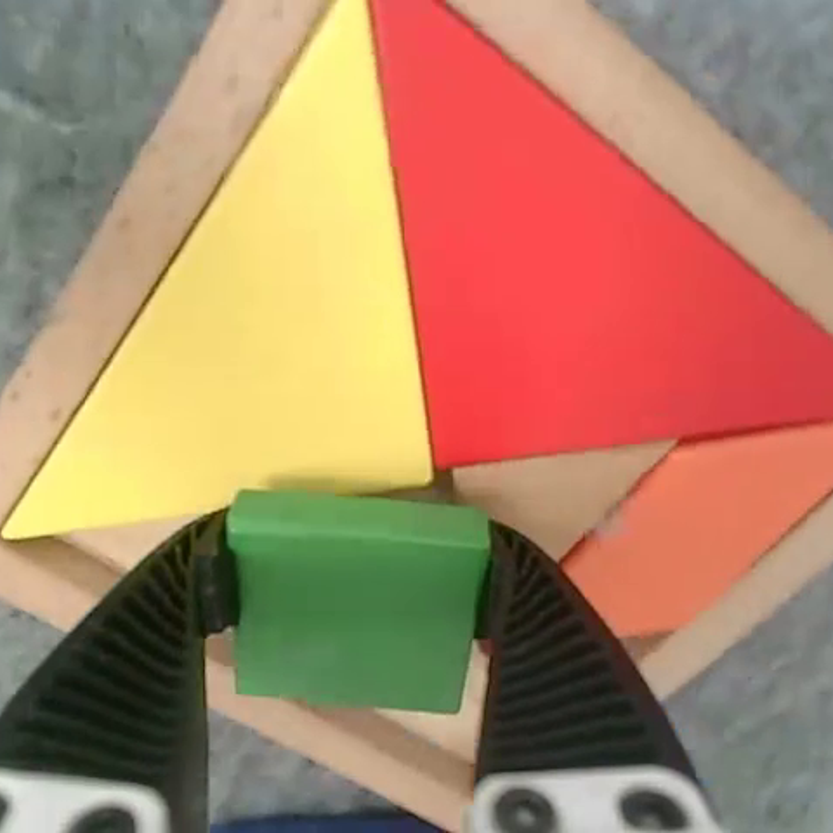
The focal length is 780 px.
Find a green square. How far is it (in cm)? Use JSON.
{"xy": [356, 585], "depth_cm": 11.1}
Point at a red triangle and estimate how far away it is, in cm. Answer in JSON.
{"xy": [589, 320], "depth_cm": 11.4}
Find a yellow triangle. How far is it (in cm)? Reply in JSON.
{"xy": [264, 372], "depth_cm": 11.7}
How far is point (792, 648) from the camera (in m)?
0.15
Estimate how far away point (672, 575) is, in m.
0.13
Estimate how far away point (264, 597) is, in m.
0.11
